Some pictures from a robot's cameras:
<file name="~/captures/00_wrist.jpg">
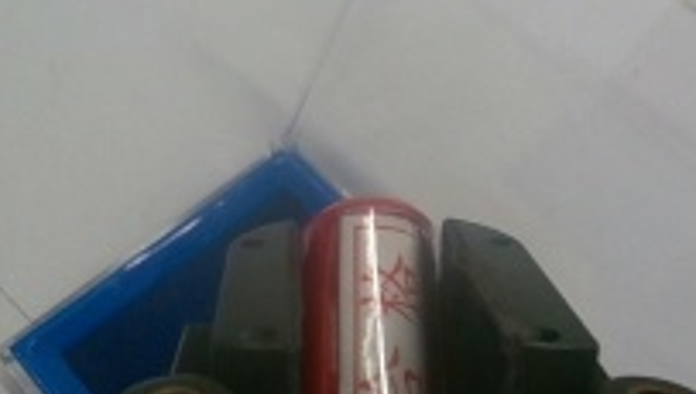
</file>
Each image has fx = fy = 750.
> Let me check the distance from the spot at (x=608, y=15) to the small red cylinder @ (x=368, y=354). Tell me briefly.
~20.0 cm
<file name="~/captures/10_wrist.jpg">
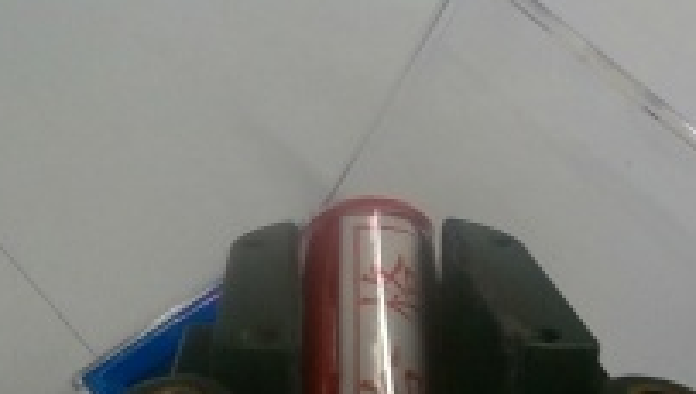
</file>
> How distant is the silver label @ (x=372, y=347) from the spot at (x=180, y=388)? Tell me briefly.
~2.5 cm
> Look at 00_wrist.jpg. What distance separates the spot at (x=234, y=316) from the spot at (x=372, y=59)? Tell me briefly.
Around 16.2 cm, point to point.
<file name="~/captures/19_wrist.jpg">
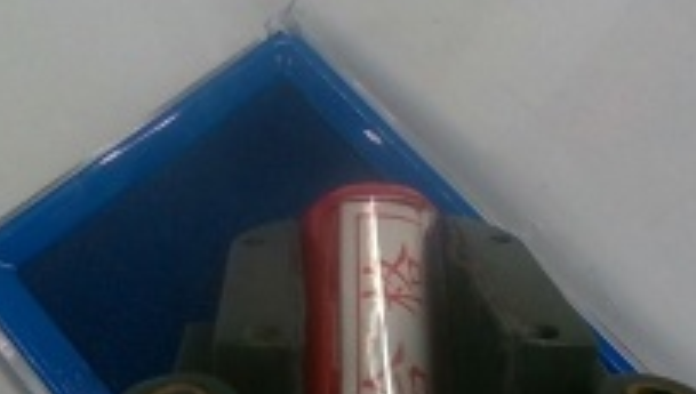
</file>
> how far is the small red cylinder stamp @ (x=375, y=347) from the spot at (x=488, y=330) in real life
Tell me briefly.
Roughly 1.4 cm.
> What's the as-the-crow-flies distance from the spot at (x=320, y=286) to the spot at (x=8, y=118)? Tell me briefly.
About 10.4 cm apart.
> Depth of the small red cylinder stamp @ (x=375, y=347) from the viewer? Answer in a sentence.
It's about 8.6 cm away.
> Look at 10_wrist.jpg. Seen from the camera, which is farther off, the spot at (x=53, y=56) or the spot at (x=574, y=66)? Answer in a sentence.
That would be the spot at (x=53, y=56).
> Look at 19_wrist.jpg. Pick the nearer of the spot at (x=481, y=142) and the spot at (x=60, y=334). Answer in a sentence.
The spot at (x=60, y=334) is in front.
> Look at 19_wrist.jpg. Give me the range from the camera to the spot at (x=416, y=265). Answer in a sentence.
That's 9.2 cm.
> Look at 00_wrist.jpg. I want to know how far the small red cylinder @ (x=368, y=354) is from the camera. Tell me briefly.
About 8.7 cm.
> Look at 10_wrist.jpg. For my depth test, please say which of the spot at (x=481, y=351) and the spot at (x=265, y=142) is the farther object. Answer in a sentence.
That's the spot at (x=265, y=142).
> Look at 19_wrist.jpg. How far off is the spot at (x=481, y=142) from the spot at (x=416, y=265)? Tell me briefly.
~8.9 cm
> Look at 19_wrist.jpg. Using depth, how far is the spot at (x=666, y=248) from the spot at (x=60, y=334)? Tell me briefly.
13.1 cm or so.
